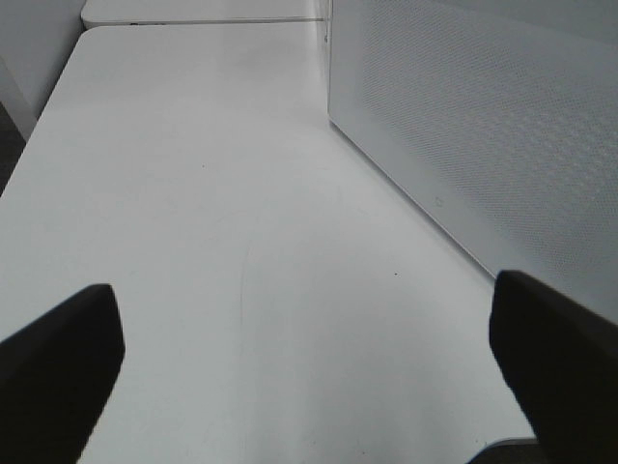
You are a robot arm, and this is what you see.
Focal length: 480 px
Need depth of the point at <462, 424> from the camera. (in cm) -> 33.4 cm.
Which object has the greater depth, the point at <564, 131> or the point at <32, 337>? -> The point at <564, 131>.
Give me the range from the camera to the point at <342, 16>. (in cm) -> 43.8 cm.
Is the point at <188, 316> or is the point at <237, 140> the farther one from the camera? -> The point at <237, 140>.
How far off is the point at <342, 16> from the point at <462, 424>, in cm? -> 35.0 cm.
The point at <107, 72> is how far from the camera, in cm? -> 61.6 cm.
Not the pixel distance, the real one: how far is the point at <564, 131> from the point at <188, 316>, in cm? -> 30.1 cm.
